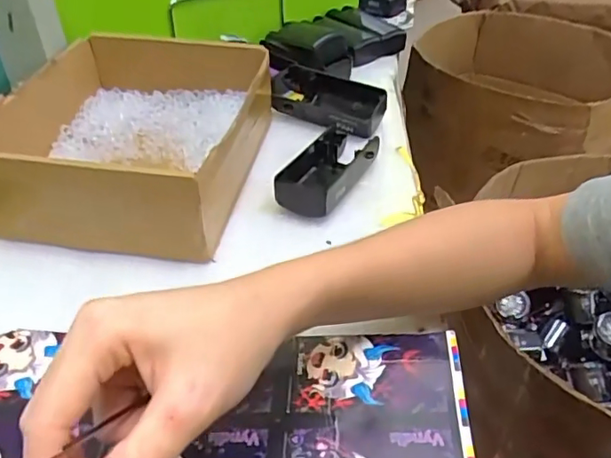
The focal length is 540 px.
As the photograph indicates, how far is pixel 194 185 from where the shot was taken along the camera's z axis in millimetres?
331

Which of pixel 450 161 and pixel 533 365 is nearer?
pixel 533 365

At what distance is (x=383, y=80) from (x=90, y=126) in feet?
0.98

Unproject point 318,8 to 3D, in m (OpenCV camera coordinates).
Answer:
(0.028, -0.468, 1.164)

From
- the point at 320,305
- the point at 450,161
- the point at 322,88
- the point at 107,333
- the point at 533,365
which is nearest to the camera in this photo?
the point at 107,333

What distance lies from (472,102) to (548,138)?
6.43 inches

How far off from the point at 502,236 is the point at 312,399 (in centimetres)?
14.4

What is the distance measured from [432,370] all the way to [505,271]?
0.08 m

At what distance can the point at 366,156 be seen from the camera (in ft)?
1.44

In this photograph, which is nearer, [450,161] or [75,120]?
[75,120]

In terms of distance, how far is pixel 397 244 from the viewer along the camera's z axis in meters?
0.28

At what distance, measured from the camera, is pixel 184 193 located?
0.34m

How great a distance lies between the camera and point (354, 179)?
0.43 meters

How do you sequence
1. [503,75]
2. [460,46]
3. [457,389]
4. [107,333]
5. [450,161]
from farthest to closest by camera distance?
[503,75] → [460,46] → [450,161] → [457,389] → [107,333]

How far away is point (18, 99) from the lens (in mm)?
412

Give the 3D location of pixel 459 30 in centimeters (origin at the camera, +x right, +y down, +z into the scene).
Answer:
(37.0, -47.6, 130.3)

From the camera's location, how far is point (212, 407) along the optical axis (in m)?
0.19

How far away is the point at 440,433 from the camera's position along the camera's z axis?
0.26 m

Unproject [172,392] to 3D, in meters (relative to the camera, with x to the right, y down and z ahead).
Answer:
(-0.046, 0.057, 0.189)

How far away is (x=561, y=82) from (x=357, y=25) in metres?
1.17

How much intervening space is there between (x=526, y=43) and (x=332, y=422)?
142.6 cm

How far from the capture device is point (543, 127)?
3.413ft
